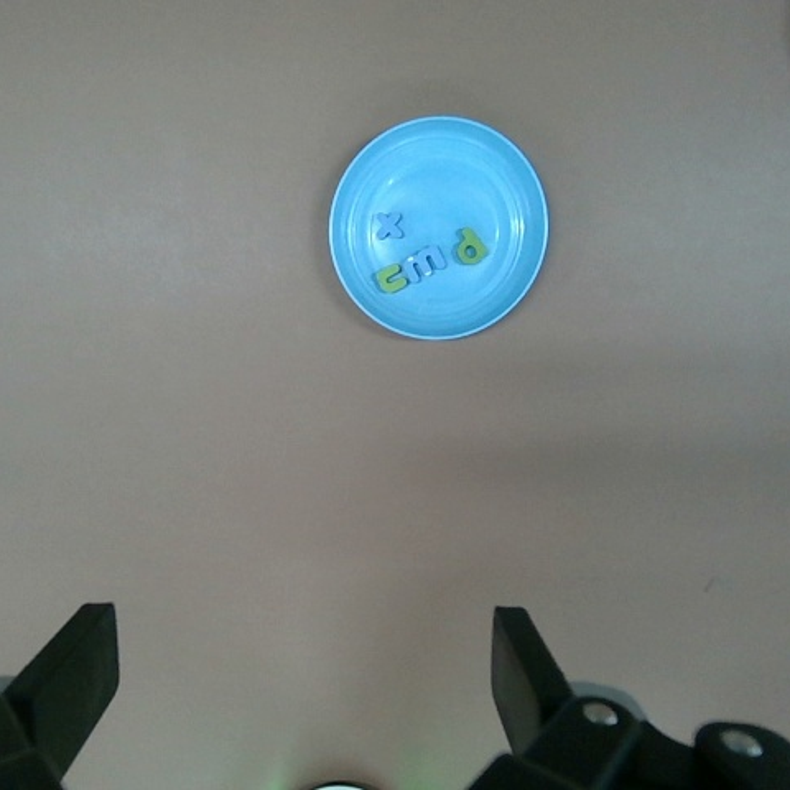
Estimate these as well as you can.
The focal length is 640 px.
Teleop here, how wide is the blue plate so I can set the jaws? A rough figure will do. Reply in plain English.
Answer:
The breadth of the blue plate is about 198 mm.
